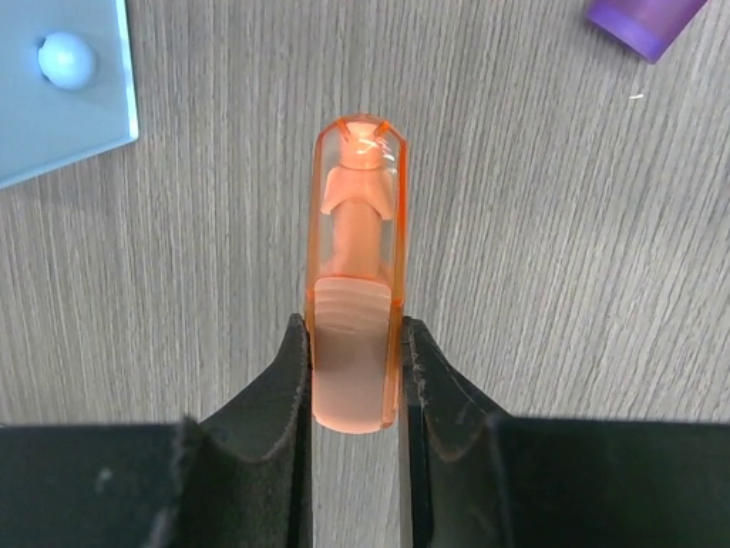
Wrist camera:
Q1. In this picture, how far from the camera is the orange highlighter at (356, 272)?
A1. 0.129 metres.

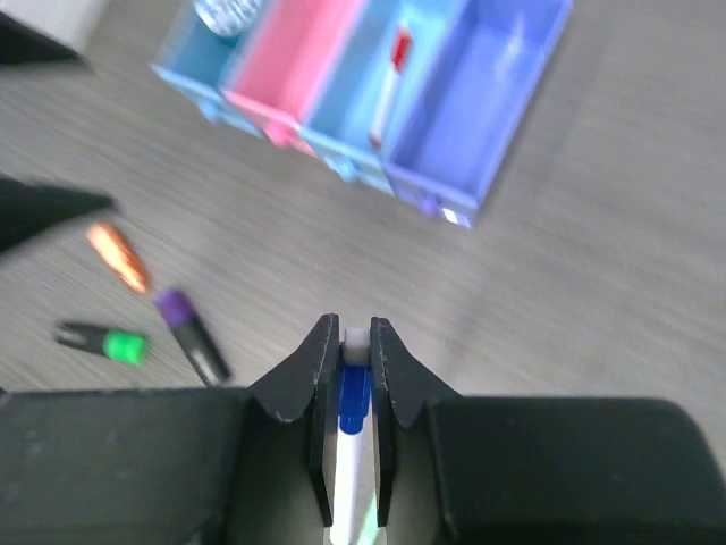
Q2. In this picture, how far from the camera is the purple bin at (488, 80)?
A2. 0.386 metres.

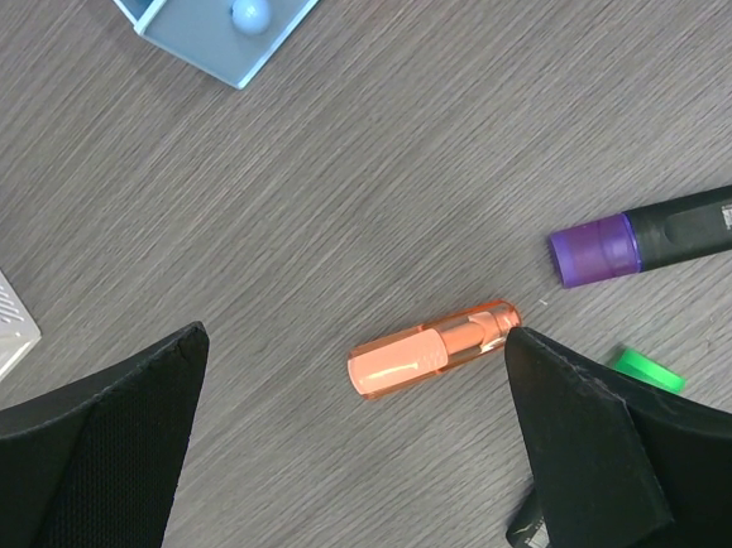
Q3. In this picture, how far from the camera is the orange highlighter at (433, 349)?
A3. 0.230 metres.

